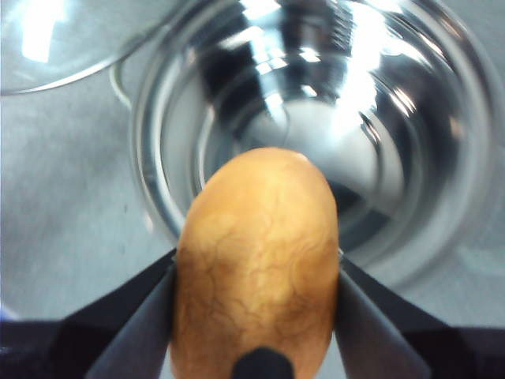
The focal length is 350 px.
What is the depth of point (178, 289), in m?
0.108
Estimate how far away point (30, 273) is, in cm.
37.8
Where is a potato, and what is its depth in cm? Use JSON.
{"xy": [258, 246], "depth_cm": 9.3}
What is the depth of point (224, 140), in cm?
33.6
